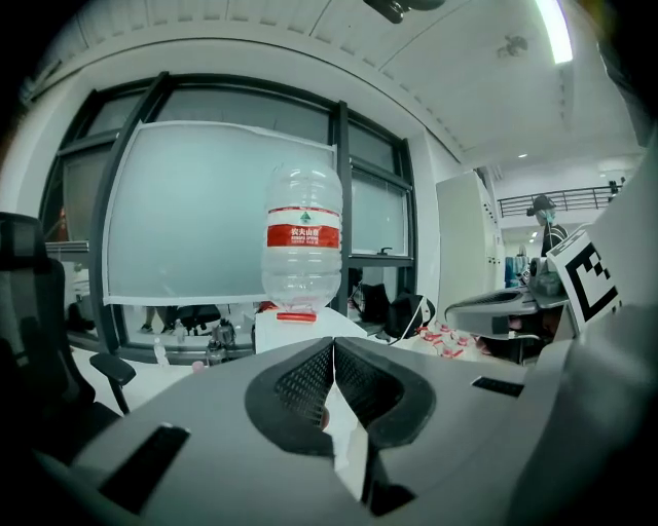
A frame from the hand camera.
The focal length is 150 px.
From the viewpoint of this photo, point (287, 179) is 35.9 cm away.
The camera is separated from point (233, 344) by 90.7 cm.
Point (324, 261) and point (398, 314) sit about 109.2 cm from each other.
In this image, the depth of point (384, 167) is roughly 149.4 cm.
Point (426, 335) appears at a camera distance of 99.9 cm.
